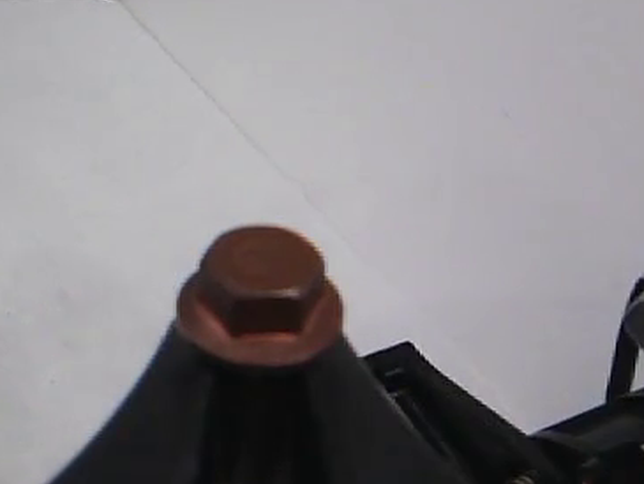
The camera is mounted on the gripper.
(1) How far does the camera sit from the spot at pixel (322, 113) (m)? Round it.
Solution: 0.78 meters
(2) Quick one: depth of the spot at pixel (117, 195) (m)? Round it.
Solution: 0.62 meters
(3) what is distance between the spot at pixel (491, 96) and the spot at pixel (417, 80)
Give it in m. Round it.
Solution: 0.06 meters
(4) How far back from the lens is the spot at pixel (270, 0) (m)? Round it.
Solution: 0.78 meters
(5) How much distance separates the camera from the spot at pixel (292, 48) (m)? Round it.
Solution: 0.78 meters
